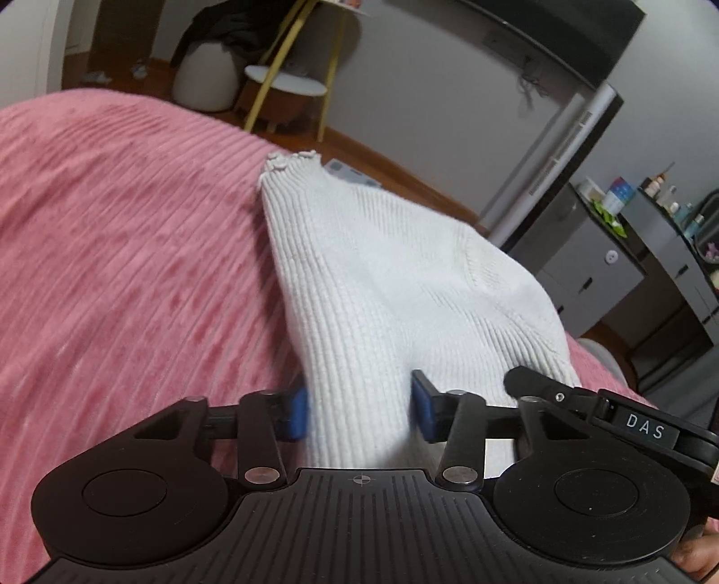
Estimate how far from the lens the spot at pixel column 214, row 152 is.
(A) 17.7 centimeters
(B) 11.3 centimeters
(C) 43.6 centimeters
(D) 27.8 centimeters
D
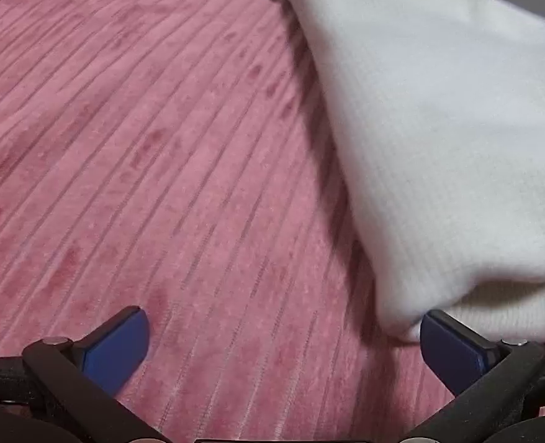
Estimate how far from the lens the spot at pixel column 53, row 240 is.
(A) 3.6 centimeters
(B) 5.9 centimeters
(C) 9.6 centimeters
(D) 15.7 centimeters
D
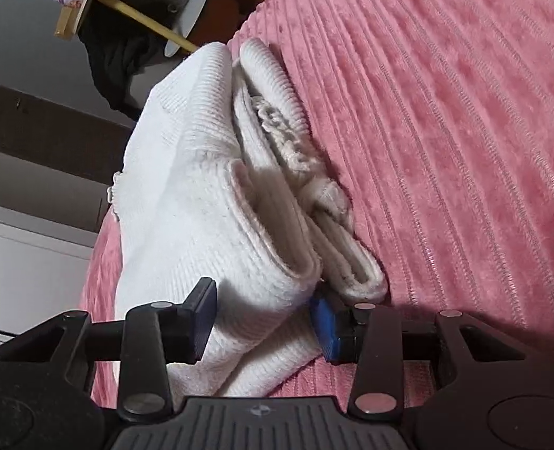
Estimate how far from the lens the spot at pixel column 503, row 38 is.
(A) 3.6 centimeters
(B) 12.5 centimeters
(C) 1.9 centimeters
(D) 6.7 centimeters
B
